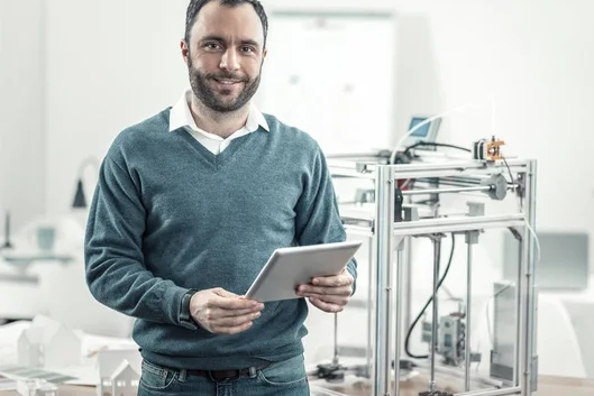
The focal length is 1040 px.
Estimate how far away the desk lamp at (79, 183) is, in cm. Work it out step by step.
Endpoints: (90, 156), (77, 209)
True size ≈ 25.2 cm
Size in the image = √((90 - 77)² + (209 - 156)²) = 55 px
Depth = focal length × true size / size in the image = 1040 × 25.2 / 55 = 476.5 cm
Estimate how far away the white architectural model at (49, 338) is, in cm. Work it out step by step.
Endpoints: (17, 342), (81, 342)
True size ≈ 18.1 cm
Size in the image = 81 - 17 = 64 px
Depth = focal length × true size / size in the image = 1040 × 18.1 / 64 = 294.1 cm
